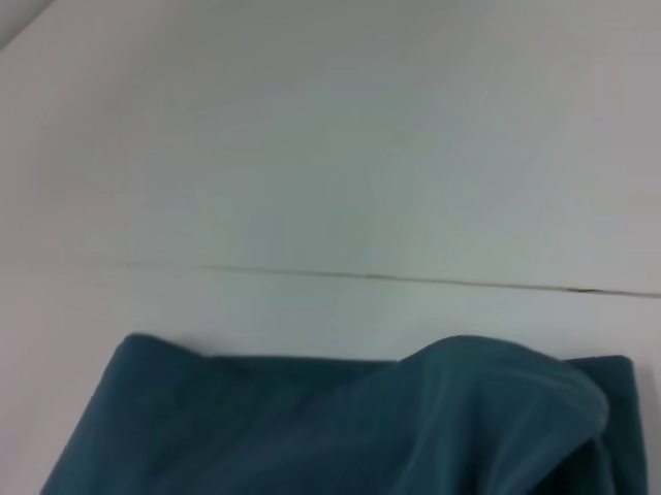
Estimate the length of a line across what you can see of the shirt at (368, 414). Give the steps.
True size: about 24.4 cm
Endpoints: (84, 414), (639, 414)
Size in the image = 639 - 84 = 555 px
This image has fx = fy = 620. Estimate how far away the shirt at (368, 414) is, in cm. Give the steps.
Distance from the camera = focal length * true size / size in the image = 620 * 24.4 / 555 = 27.3 cm
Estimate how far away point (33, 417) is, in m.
0.353
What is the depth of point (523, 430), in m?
0.218
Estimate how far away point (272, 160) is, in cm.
46.5
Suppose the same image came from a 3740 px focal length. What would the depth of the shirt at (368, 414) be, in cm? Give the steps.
Distance from the camera = focal length * true size / size in the image = 3740 * 24.4 / 555 = 164.4 cm
